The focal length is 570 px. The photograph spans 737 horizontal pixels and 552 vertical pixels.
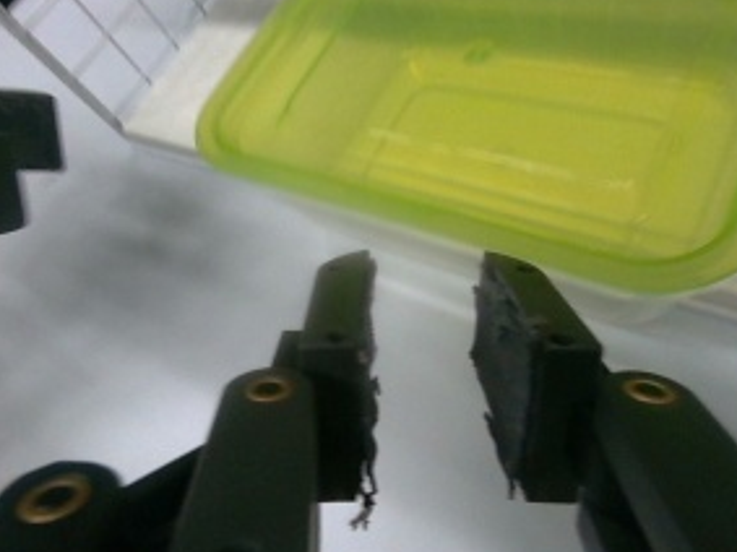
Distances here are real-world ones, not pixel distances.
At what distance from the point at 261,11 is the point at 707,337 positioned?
0.242 m

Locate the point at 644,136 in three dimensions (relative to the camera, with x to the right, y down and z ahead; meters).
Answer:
(0.085, -0.043, 0.174)

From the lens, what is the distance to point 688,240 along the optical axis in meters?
0.155

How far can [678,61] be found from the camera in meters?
0.181

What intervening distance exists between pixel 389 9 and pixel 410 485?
0.176 m

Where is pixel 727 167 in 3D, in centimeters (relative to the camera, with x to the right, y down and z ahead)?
(10.2, -3.1, 16.0)

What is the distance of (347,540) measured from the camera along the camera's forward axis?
0.162 meters

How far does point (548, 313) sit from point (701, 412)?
0.077ft

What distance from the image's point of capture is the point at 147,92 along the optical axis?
28.3cm

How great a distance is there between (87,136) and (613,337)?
0.281 meters

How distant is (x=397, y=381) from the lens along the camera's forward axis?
0.180 metres

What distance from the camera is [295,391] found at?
0.072 m

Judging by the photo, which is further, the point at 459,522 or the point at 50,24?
the point at 50,24

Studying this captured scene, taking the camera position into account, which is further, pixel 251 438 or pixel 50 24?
pixel 50 24

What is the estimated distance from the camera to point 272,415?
6.7 centimetres

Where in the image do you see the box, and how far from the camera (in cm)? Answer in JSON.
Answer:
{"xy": [545, 108], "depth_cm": 19.2}

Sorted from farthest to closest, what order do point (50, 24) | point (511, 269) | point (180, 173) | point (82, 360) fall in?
point (50, 24), point (180, 173), point (82, 360), point (511, 269)

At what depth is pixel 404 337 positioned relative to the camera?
0.186 meters
